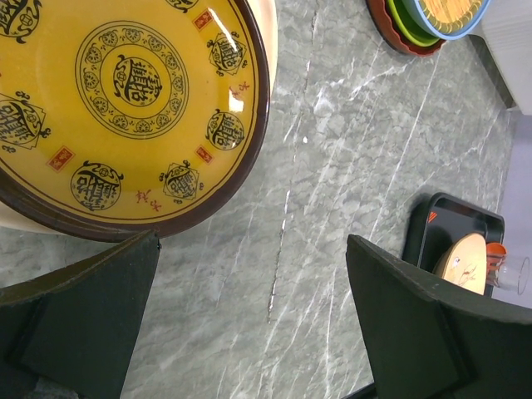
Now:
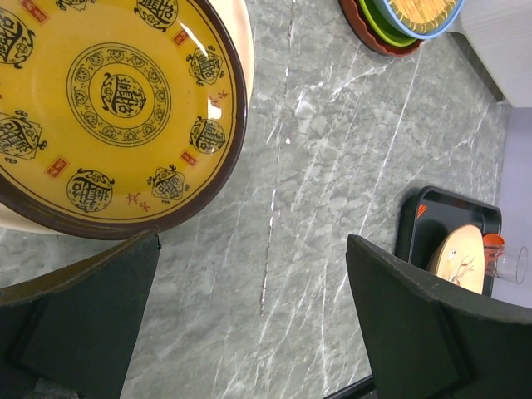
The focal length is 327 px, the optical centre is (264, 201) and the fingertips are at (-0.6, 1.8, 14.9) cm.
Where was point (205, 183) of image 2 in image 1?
[221, 182]
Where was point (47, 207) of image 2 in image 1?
[49, 204]
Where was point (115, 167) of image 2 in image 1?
[125, 161]
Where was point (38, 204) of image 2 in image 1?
[39, 201]
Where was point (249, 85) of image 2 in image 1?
[272, 77]
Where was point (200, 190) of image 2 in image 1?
[215, 190]
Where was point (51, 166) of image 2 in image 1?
[54, 156]
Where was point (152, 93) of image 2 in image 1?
[169, 80]
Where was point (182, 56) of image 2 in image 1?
[203, 42]
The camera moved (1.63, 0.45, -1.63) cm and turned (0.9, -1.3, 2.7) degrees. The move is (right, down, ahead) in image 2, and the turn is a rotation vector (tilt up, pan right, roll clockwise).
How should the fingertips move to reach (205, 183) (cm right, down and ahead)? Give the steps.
Same point in image 1: (221, 182)
Lens distortion: small
Corrected for the turn = (221, 182) rotated by (-0.9, 1.3, -2.7) degrees = (228, 189)
Shift in x = 228 - 205 = 23 px
Pixels from centre = 228 - 264 = -36 px
Depth = (focal length * move right - pixels from centre * move ahead) / shift = (327 * 1.63 - (-36) * (-1.63)) / 23 = (533.01 - 58.68) / 23 = 474.33 / 23 = 20.6 cm
Right of the camera = (x - centre x) * depth / focal length = (205 - 264) * 20.6 / 327 = -3.7 cm
Down from the camera = (y - centre y) * depth / focal length = (183 - 201) * 20.6 / 327 = -1.1 cm
Offset = (right, down, depth) - fingertips = (-3.7, -1.1, 20.6) - (-0.6, 1.8, 14.9) = (-3.1, -2.9, 5.7) cm
Between the fingers? no
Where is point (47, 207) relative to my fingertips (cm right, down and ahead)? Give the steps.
Same point in image 1: (49, 204)
Lens distortion: small
Corrected for the turn = (49, 204) rotated by (-0.9, 1.3, -2.7) degrees = (60, 219)
Shift in x = 60 - 47 = 13 px
Pixels from centre = 60 - 264 = -204 px
Depth = (focal length * move right - pixels from centre * move ahead) / shift = (327 * 1.63 - (-204) * (-1.63)) / 13 = (533.01 - 332.52) / 13 = 200.49 / 13 = 15.4 cm
Right of the camera ~ -10.4 cm
Down from the camera ~ 0.3 cm
Offset = (right, down, depth) - fingertips = (-10.4, 0.3, 15.4) - (-0.6, 1.8, 14.9) = (-9.8, -1.5, 0.5) cm
Between the fingers? no
